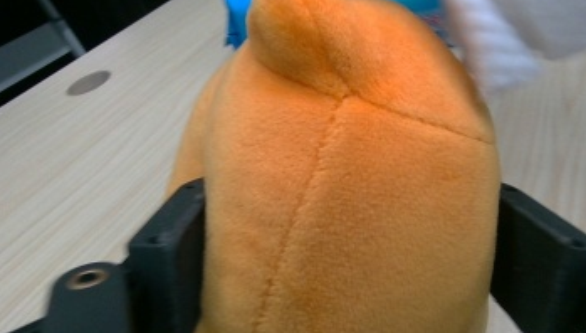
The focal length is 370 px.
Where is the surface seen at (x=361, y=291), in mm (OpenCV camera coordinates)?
(13, 23, 66)

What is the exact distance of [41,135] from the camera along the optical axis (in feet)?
1.167

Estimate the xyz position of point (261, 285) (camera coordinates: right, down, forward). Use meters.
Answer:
(-0.006, 0.022, 0.067)

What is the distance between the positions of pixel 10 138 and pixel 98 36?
1654mm

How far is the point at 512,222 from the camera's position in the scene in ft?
0.255

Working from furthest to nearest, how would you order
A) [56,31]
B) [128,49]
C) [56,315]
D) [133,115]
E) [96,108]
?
[56,31], [128,49], [96,108], [133,115], [56,315]

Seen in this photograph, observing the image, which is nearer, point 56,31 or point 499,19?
point 499,19

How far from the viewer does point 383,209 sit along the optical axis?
66 millimetres

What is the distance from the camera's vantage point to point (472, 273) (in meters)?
0.069

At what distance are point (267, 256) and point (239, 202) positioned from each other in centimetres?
1.2

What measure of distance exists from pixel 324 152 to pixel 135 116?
31.2 cm

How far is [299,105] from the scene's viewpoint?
0.069 m

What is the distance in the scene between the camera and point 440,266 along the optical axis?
0.218 ft

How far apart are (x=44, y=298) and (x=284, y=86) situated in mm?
219

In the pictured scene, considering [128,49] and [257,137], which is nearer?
[257,137]

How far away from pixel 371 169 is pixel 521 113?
209 millimetres

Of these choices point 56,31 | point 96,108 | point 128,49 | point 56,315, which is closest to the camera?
point 56,315

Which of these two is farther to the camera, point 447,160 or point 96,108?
point 96,108

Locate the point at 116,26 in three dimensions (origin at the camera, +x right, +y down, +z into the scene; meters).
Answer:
(-0.809, -0.645, 1.731)

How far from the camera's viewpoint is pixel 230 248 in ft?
0.230

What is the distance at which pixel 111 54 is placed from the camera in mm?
465

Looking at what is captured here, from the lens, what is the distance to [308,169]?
0.066 metres

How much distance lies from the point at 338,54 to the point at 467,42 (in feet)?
0.105
